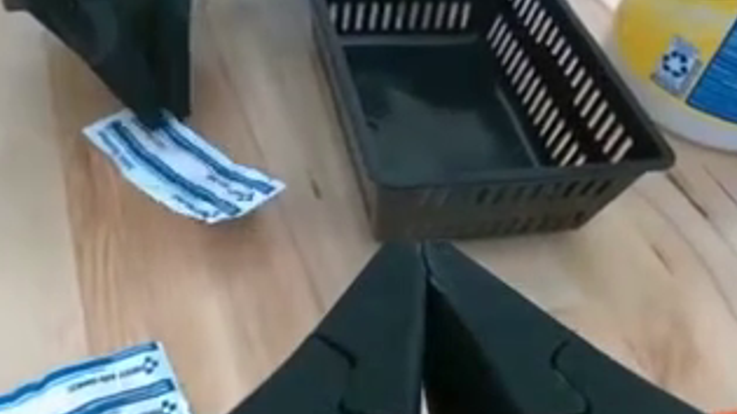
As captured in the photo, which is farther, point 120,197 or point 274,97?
point 274,97

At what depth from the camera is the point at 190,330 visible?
0.825 ft

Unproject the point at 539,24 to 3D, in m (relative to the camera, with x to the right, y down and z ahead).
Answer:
(0.075, -0.081, 0.333)

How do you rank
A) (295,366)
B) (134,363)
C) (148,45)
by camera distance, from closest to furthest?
1. (295,366)
2. (134,363)
3. (148,45)

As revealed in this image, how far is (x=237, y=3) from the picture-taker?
373 mm

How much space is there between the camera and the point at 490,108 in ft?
1.151

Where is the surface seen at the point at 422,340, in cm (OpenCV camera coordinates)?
(0.5, 1.3, 7.9)

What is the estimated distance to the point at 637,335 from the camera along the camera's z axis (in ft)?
0.924

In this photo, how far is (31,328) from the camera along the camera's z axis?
0.795 feet

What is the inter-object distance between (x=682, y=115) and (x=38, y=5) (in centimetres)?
27.9

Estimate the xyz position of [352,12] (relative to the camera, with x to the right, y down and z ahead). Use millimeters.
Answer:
(-8, -92, 355)

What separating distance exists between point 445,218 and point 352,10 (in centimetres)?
13.2

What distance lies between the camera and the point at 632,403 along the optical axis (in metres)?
0.064

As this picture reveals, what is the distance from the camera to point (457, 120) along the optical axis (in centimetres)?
34.2

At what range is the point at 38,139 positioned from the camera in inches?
11.56

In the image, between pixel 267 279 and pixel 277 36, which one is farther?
pixel 277 36

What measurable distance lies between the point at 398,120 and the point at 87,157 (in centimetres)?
13.1

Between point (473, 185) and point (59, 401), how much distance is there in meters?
0.144

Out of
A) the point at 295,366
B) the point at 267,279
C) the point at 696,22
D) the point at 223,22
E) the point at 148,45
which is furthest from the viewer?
the point at 223,22

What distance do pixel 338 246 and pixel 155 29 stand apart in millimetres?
113

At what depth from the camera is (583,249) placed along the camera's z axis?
0.999 ft

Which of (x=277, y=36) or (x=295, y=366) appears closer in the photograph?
(x=295, y=366)

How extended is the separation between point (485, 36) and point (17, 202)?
0.224m
